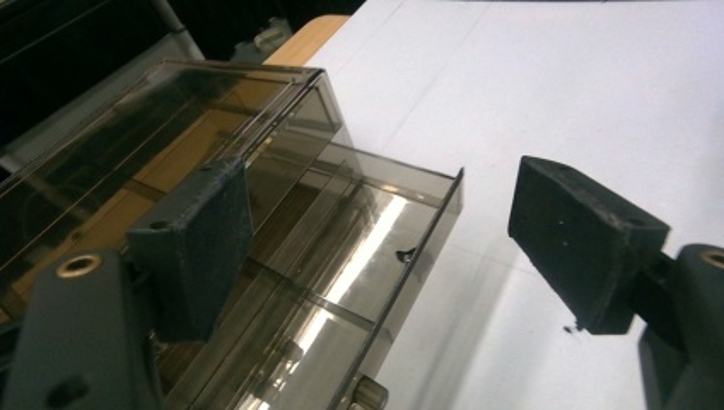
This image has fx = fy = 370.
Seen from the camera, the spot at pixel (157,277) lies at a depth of 7 cm.
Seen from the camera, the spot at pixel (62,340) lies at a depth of 5 cm.
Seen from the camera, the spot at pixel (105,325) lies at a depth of 6 cm.
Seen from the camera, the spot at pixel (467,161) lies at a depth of 38 cm.
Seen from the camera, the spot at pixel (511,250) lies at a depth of 31 cm.
